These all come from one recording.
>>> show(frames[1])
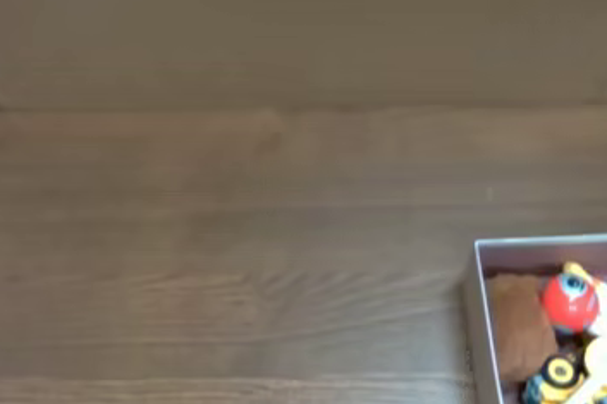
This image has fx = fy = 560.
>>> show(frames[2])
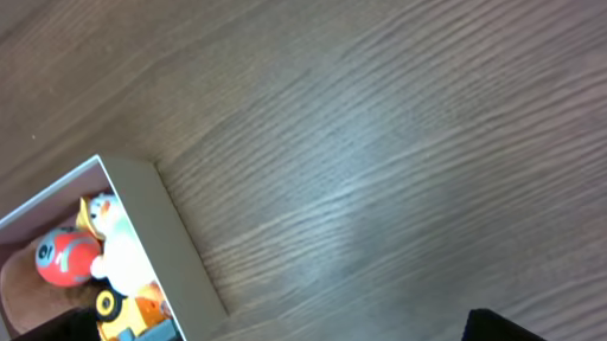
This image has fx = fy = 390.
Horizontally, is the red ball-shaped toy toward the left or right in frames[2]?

left

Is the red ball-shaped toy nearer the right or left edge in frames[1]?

right

